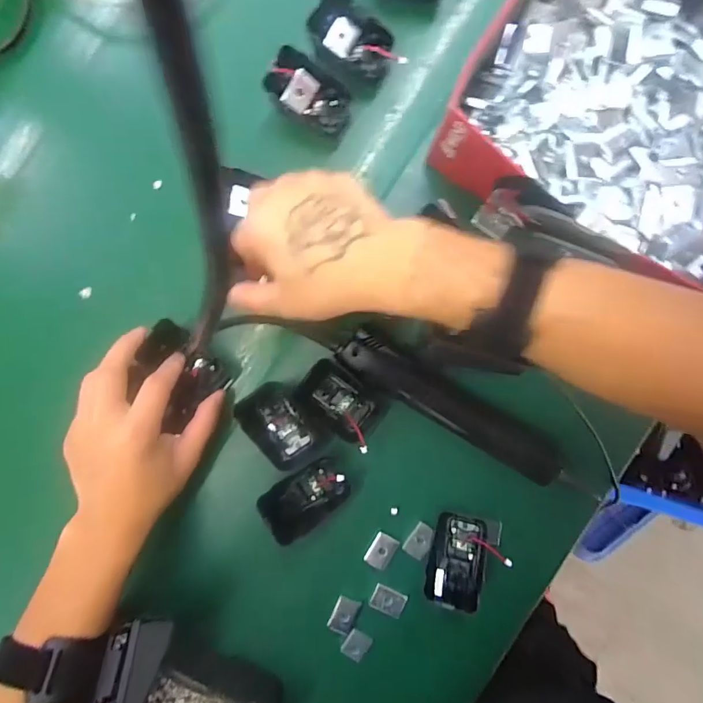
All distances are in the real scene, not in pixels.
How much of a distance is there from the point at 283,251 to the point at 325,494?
208 millimetres

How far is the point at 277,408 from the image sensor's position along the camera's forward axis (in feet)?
1.226

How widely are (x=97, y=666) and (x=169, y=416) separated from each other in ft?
0.571

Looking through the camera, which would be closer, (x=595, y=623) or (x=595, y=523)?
(x=595, y=523)

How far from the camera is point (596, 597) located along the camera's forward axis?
3.378 feet

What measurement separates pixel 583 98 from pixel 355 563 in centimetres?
41.2

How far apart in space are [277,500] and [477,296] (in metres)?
0.227

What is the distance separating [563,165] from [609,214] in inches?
1.95

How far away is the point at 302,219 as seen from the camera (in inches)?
10.39

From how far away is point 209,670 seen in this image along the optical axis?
14.23 inches

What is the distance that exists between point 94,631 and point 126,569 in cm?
3.9

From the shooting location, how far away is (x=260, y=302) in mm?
302

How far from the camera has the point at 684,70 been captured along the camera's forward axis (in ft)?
1.113

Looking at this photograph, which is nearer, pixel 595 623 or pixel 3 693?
pixel 3 693

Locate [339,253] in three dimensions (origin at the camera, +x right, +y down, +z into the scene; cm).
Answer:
(-0.7, -5.6, 25.8)

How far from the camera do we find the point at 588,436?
35.3 centimetres

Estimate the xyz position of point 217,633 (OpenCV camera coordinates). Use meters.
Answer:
(-0.111, 0.233, 0.374)

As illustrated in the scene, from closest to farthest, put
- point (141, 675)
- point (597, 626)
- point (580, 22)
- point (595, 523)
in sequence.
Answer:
point (141, 675) → point (580, 22) → point (595, 523) → point (597, 626)

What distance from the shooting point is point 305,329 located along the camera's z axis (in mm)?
353

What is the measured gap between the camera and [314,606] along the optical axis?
0.401 metres

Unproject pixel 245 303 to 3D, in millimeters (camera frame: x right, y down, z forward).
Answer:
(-72, -32, 306)

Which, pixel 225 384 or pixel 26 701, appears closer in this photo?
pixel 26 701

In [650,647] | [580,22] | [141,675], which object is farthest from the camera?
[650,647]
